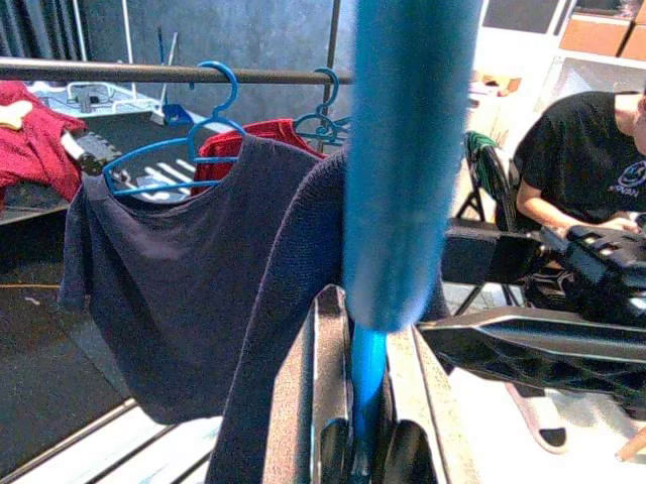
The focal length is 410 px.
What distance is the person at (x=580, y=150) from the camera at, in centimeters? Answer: From where the picture was taken, the person at (x=580, y=150) is about 103 centimeters away.
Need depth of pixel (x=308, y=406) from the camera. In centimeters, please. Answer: From the lens, pixel (x=308, y=406) is about 7 centimeters away.
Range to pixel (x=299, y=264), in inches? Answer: From where the picture was taken, pixel (x=299, y=264) is about 4 inches away.
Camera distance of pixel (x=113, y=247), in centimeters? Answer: The distance between the lens and pixel (x=113, y=247) is 46 centimeters.
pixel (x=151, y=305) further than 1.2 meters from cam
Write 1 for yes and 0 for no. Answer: 0
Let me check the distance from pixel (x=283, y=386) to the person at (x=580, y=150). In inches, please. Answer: The distance from pixel (x=283, y=386) to the person at (x=580, y=150) is 47 inches.
